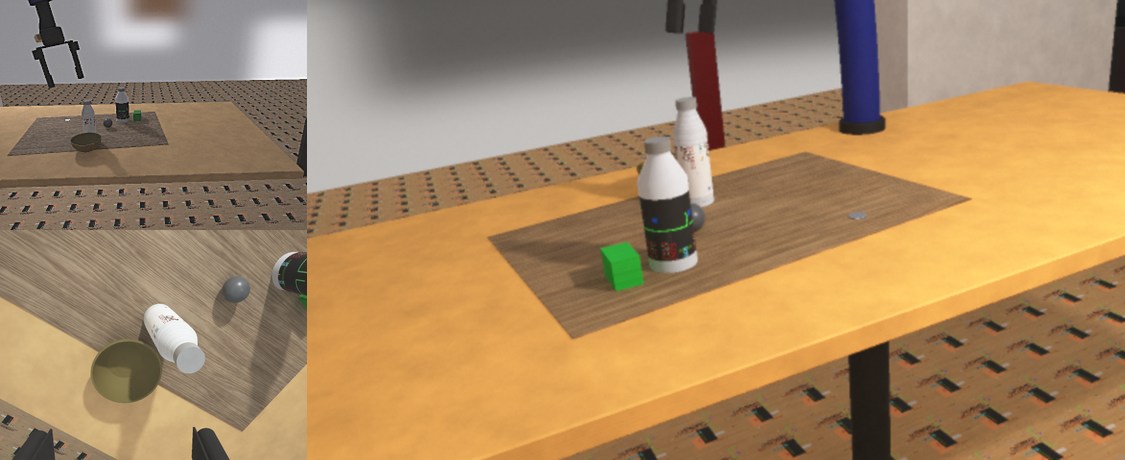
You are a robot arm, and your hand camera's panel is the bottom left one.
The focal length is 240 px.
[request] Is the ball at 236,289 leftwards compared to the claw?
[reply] nope
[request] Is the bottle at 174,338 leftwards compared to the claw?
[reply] nope
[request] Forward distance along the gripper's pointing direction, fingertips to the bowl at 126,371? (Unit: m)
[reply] around 0.245 metres
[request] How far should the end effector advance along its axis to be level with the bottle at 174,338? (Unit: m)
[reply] around 0.112 metres
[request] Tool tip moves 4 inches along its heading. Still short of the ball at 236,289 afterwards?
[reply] yep
